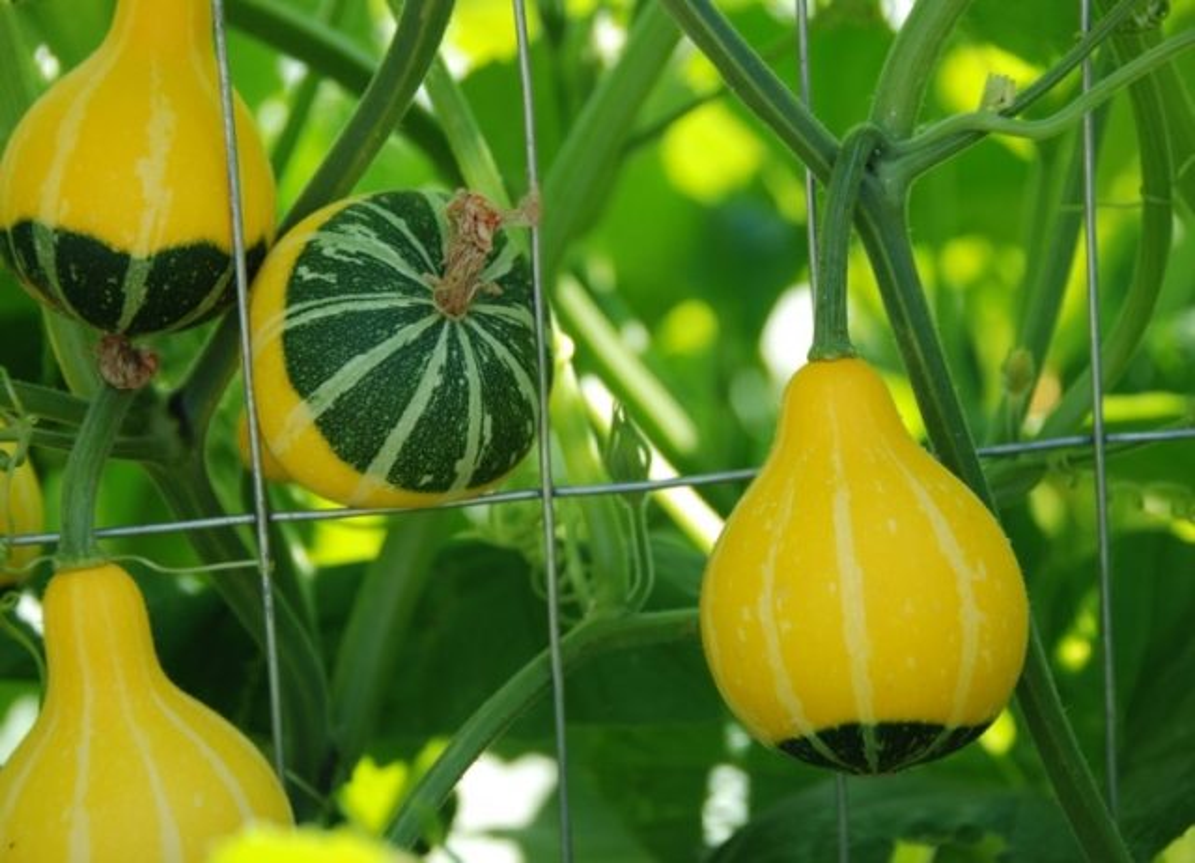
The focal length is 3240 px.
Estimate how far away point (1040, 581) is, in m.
1.17
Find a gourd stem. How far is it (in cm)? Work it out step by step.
Pixel: (839, 245)
Opposite edges: (822, 359), (859, 126)
Span in pixels = √((859 − 822)² + (359 − 126)²) = 236 px
Physical span ≈ 5.5 cm
Depth = focal length × physical span ÷ span in pixels = 3240 × 5.5 ÷ 236 = 75.5 cm
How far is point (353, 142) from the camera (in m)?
0.83
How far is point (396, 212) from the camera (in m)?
0.82
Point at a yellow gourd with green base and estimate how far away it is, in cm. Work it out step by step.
Pixel: (857, 563)
Opposite edges: (846, 137), (880, 770)
Span in pixels = √((880 − 846)² + (770 − 137)²) = 634 px
Physical span ≈ 14.6 cm
Depth = focal length × physical span ÷ span in pixels = 3240 × 14.6 ÷ 634 = 74.6 cm
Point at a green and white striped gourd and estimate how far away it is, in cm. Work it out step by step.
Pixel: (396, 352)
Opposite edges: (389, 505), (404, 191)
Span in pixels = √((404 − 389)² + (505 − 191)²) = 314 px
Physical span ≈ 7.9 cm
Depth = focal length × physical span ÷ span in pixels = 3240 × 7.9 ÷ 314 = 81.5 cm
